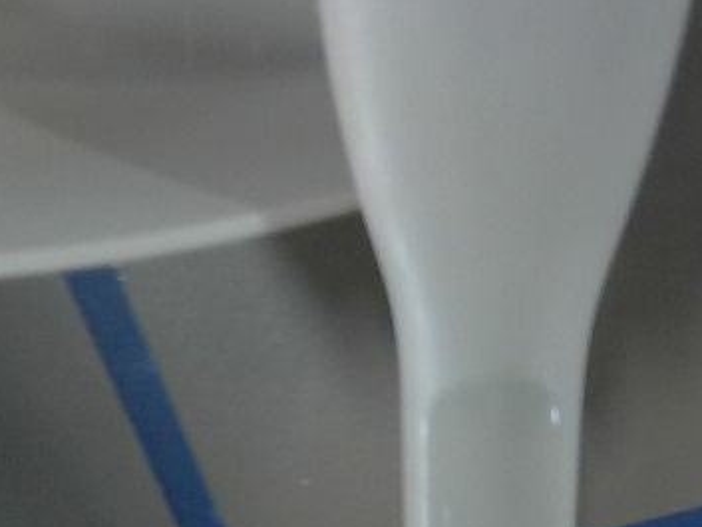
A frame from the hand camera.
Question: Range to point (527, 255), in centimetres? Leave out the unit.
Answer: 10.7

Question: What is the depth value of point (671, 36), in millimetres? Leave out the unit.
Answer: 108

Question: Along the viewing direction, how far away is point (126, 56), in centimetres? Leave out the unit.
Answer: 14.9

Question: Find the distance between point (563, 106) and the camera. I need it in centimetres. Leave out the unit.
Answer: 10.4

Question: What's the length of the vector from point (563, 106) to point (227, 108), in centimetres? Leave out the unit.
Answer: 6.4

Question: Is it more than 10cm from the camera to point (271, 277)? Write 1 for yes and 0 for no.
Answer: 1

